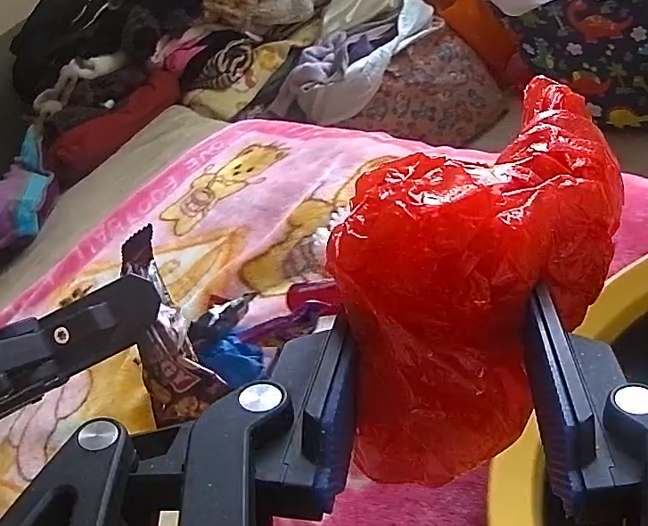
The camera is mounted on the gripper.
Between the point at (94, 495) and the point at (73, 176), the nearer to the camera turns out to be the point at (94, 495).
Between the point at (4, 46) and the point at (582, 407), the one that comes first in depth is the point at (582, 407).
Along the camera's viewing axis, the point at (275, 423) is 8.5 cm out.
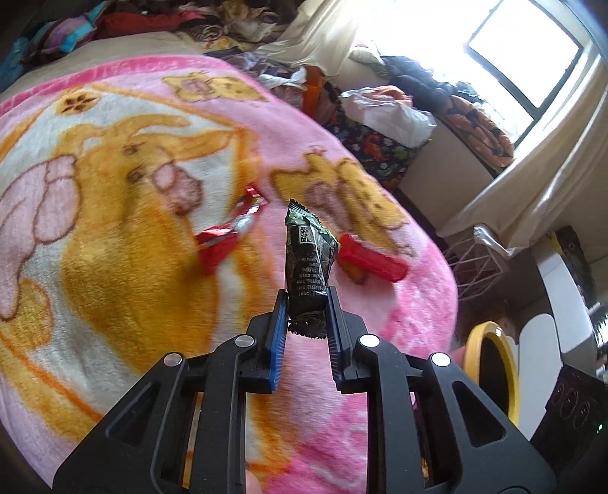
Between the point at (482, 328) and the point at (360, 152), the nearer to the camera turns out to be the point at (482, 328).
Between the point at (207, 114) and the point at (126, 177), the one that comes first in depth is the point at (126, 177).
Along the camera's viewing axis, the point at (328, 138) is 40.2 cm out.
